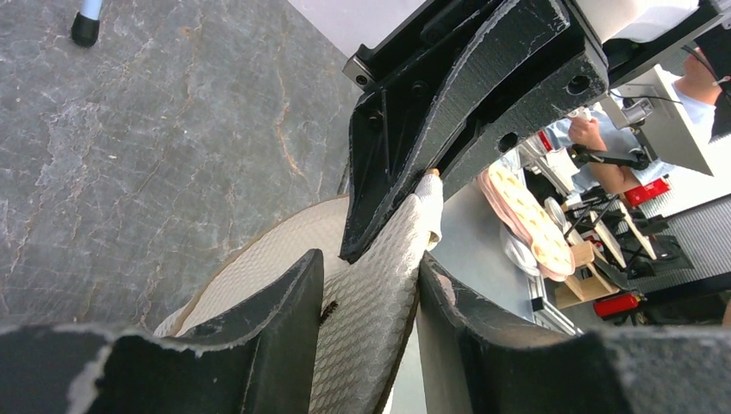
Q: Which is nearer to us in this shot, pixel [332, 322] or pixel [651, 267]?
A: pixel [332, 322]
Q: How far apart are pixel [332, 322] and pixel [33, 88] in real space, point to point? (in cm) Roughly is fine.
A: around 35 cm
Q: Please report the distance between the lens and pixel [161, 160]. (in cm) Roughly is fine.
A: around 36 cm
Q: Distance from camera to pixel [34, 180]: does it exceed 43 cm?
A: no
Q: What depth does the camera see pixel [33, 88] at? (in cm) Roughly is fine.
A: around 31 cm
